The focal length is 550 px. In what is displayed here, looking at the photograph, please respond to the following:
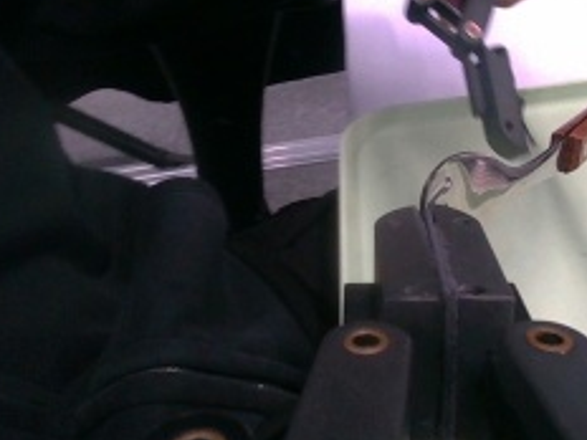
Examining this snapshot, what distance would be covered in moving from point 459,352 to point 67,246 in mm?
245

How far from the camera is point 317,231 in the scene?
1.331ft

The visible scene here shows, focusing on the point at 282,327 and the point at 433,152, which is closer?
the point at 282,327

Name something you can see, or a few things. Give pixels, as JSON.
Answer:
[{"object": "fork", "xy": [497, 173]}]

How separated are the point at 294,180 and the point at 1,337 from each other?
132.6 centimetres

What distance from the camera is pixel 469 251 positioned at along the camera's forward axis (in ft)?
0.315

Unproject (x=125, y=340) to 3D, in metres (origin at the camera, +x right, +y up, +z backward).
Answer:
(-0.070, -0.051, -0.245)

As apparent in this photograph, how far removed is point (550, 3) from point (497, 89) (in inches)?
12.37

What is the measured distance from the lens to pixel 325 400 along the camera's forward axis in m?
0.063

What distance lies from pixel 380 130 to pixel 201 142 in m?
0.228

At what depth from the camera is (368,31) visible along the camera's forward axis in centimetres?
46.0

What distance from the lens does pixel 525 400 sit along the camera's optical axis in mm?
63

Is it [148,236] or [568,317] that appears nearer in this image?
[568,317]

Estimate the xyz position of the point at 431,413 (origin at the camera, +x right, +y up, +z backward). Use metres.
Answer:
(0.021, -0.030, -0.082)

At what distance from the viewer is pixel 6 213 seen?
0.255 metres

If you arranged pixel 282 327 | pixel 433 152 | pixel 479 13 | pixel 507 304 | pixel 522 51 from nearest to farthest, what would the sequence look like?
pixel 507 304
pixel 479 13
pixel 282 327
pixel 433 152
pixel 522 51

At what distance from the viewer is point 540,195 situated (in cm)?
28.9

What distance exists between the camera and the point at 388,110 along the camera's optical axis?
35.9cm
